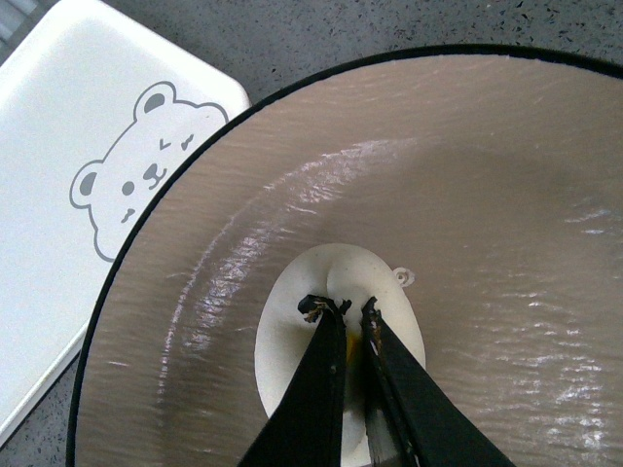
Distance between the bun @ <293, 341> and the plate @ <467, 195> please
Answer in cm. A rough figure will do.
Answer: 8
Please give distance of the spot at <507, 91> from the spot at <593, 89>. Answer in cm. A rough figure will do.
Answer: 2
Is the distance from the camera to the plate @ <467, 195> greater than the distance to the bun @ <293, 341>?
Answer: Yes
